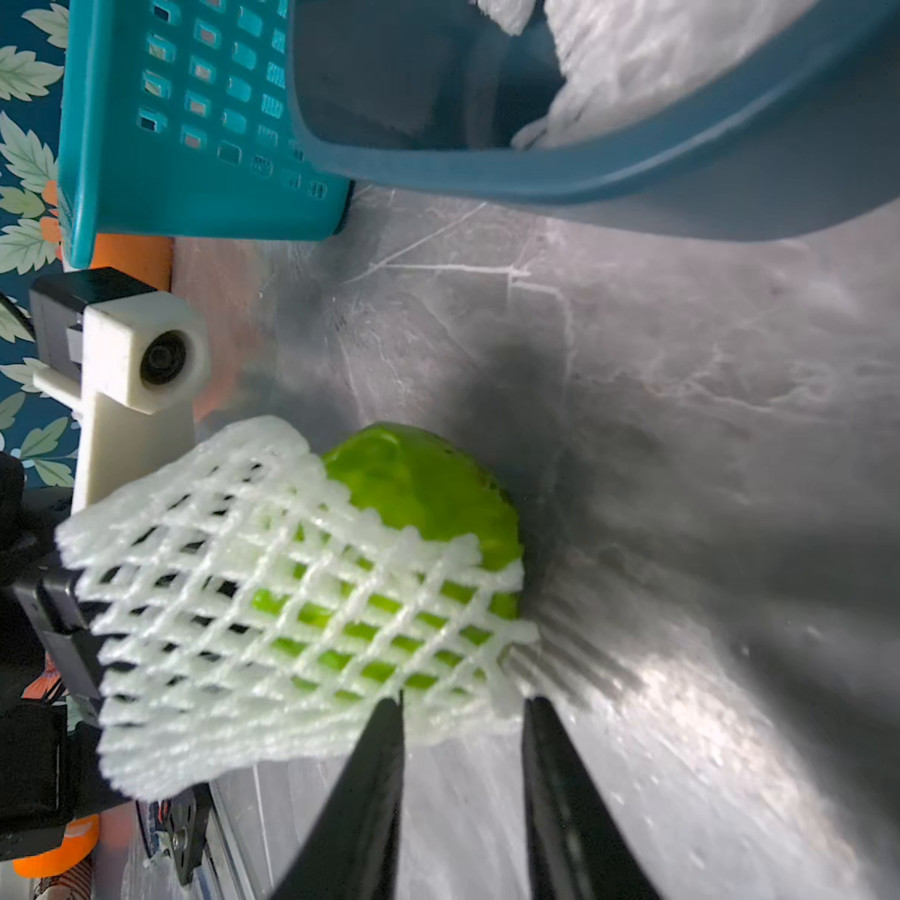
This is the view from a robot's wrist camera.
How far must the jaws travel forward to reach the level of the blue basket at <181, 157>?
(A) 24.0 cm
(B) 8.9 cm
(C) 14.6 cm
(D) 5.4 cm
C
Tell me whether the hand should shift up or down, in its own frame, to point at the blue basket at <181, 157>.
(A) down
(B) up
B
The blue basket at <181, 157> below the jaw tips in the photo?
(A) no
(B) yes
A
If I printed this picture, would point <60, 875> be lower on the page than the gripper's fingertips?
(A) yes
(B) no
A
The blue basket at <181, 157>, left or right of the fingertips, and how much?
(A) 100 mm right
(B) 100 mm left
B
